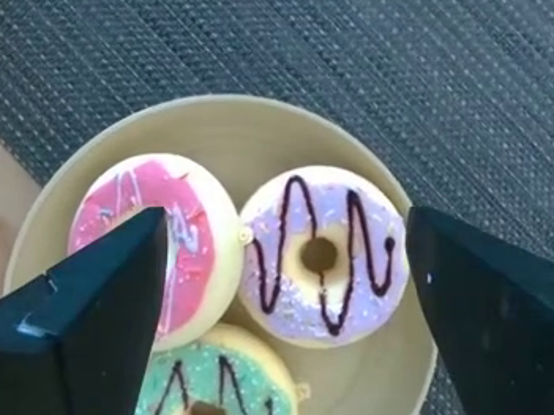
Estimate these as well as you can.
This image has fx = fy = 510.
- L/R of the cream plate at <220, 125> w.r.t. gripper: left
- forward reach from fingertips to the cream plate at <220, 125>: 13.9 cm
